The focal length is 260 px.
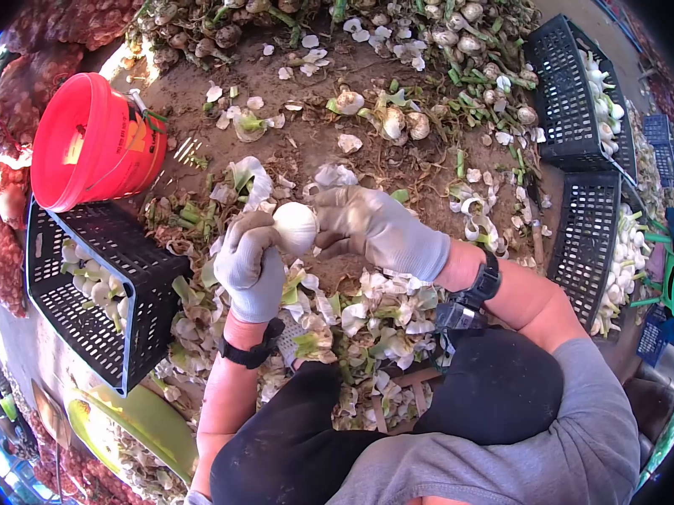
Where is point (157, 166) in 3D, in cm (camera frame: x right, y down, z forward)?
(-38.6, -19.2, 43.8)

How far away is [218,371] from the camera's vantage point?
0.271m

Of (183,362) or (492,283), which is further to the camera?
(183,362)

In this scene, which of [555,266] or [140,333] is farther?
[555,266]

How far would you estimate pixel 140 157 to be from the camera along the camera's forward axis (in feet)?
1.178

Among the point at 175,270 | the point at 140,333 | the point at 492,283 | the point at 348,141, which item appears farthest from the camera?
the point at 348,141

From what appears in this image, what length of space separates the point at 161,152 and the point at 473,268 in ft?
1.976

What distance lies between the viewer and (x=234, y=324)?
0.892ft

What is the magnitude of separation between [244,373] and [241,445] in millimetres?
117

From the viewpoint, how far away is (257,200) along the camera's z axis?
459 mm

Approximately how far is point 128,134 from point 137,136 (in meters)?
0.028

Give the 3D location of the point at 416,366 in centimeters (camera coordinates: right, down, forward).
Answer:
(19.4, 27.4, 56.1)

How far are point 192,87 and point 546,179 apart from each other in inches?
35.05

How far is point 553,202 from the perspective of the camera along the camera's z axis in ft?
1.659

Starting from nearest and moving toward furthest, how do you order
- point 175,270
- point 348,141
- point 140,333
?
point 140,333
point 175,270
point 348,141

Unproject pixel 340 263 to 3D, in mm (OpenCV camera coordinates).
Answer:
(8, 22, 530)

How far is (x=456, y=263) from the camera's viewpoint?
10.03 inches

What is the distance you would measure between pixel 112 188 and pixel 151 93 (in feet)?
0.876

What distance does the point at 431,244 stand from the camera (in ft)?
0.825

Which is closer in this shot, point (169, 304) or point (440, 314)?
point (440, 314)

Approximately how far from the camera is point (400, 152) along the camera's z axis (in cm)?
47.8

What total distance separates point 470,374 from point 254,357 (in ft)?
0.784

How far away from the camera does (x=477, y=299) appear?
0.890 feet
